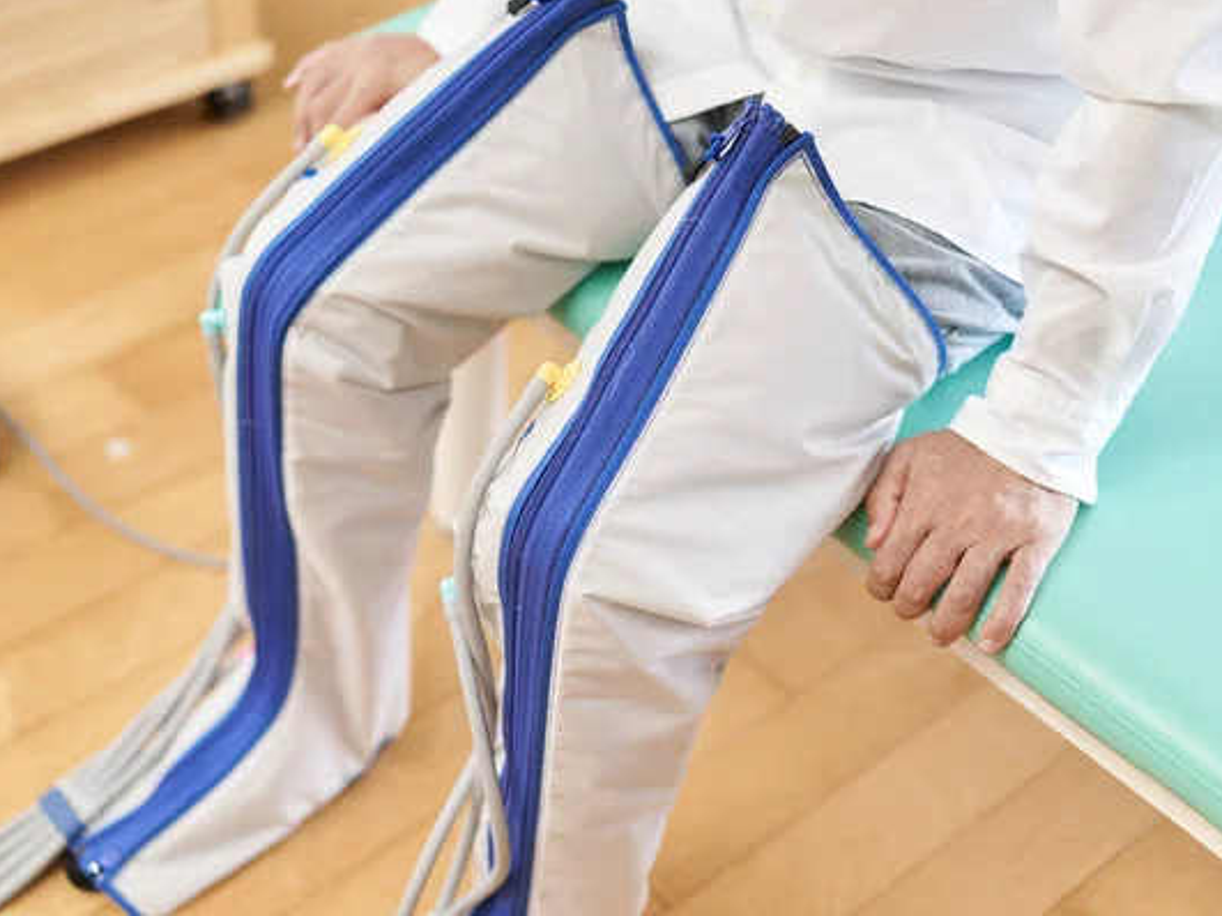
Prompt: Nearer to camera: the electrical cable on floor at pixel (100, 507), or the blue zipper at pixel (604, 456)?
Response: The blue zipper.

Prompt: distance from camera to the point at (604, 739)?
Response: 1.66 meters.

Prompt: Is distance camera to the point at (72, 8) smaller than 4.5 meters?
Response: Yes.

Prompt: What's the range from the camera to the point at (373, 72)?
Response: 1.97 meters.

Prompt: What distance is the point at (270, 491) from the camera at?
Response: 1.90 meters.

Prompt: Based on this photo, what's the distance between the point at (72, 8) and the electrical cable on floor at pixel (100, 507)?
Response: 0.61 meters.

